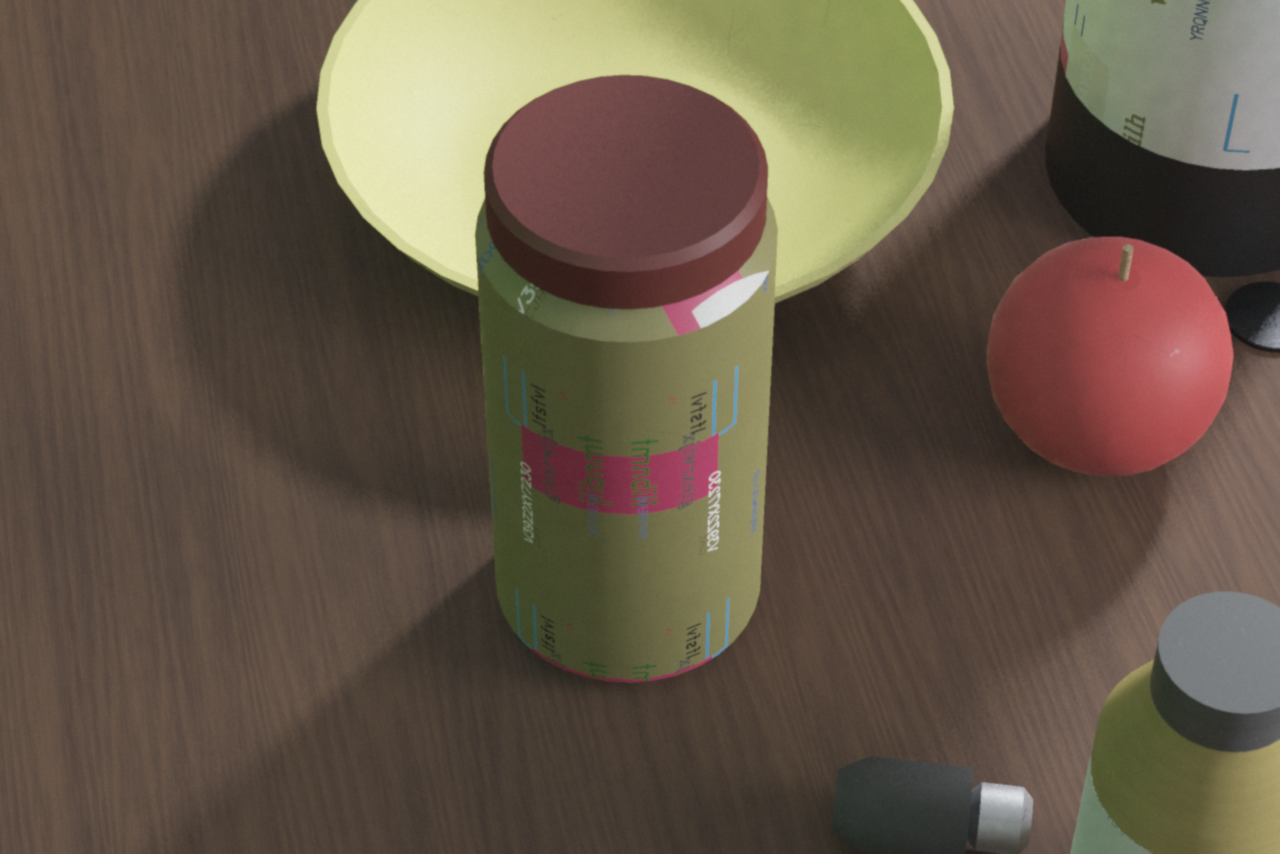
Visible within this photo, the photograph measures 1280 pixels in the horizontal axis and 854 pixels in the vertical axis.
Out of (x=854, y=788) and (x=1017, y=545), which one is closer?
(x=854, y=788)

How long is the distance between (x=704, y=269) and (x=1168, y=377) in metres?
0.157

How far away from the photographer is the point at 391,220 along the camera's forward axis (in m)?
0.752

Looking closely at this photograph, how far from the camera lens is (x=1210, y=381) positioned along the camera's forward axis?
694 mm

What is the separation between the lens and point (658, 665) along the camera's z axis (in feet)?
2.200

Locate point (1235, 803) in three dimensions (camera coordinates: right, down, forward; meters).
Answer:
(0.118, 0.075, 0.563)

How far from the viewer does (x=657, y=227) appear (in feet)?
1.903

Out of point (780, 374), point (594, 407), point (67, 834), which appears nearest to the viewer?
point (594, 407)

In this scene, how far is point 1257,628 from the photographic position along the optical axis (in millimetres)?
562

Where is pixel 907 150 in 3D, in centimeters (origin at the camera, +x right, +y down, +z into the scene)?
(7.3, -7.5, 77.2)

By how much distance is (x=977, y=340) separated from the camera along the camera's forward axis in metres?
0.756

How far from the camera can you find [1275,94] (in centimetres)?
72.3

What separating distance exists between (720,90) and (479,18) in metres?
0.072

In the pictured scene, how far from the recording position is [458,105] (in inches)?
31.74

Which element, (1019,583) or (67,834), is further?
(1019,583)

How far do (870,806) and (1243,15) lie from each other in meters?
0.222

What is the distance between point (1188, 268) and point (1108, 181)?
0.222 feet
